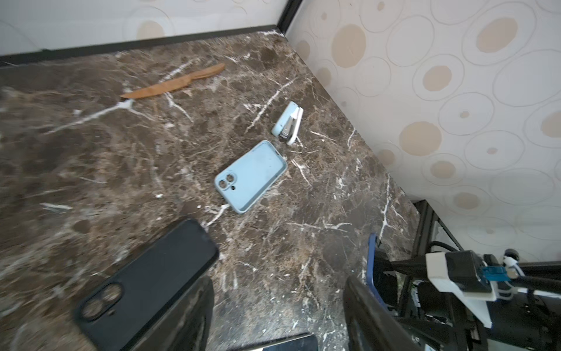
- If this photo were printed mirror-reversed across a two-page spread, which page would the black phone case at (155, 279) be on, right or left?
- Right
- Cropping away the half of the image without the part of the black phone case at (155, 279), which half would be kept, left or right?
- Left
